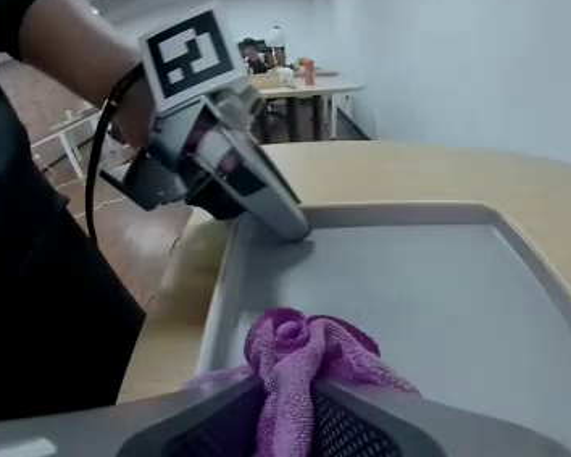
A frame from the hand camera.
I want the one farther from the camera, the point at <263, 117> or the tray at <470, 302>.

The point at <263, 117> sits farther back.

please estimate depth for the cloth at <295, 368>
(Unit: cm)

About 8.8 centimetres.

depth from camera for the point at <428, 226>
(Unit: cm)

About 21.1 centimetres from the camera.

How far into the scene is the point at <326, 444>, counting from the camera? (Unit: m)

It's 0.072 metres away.

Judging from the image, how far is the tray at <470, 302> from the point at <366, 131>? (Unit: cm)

It's about 285.6 centimetres.

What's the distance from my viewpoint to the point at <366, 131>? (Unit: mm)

About 2629 millimetres from the camera.

